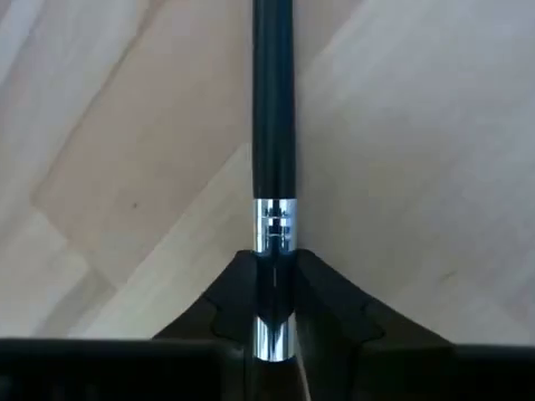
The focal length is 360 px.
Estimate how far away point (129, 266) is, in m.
0.12
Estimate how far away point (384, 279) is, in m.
0.10
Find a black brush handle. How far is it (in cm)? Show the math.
Location: (274, 70)
Edge pixels: (252, 99), (294, 99)
Span in pixels = 294 − 252 = 42 px
Actual span ≈ 1.2 cm
Depth = focal length × actual span / span in pixels = 360 × 1.2 / 42 = 10.3 cm
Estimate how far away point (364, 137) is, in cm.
9.8
